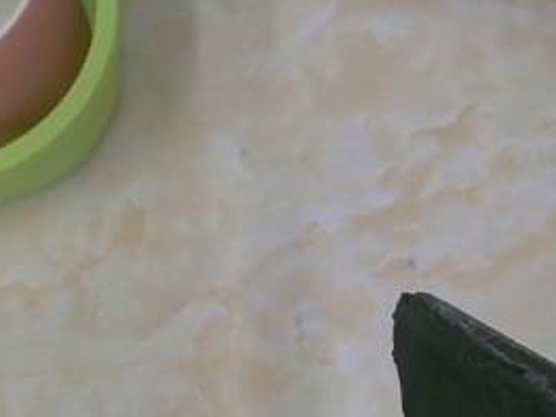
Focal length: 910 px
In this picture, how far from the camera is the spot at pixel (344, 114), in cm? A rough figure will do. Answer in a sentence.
The spot at pixel (344, 114) appears at a camera distance of 40 cm.
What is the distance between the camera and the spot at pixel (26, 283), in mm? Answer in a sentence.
The distance between the lens and the spot at pixel (26, 283) is 389 mm.
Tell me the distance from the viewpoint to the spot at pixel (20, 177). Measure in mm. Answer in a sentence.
The spot at pixel (20, 177) appears at a camera distance of 348 mm.
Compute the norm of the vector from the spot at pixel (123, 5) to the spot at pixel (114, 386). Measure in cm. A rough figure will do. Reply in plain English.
Straight-line distance, the spot at pixel (123, 5) to the spot at pixel (114, 386): 18 cm.
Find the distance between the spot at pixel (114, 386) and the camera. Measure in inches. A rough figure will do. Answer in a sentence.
From where the picture was taken, the spot at pixel (114, 386) is about 15 in away.
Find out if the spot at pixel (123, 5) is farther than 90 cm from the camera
no
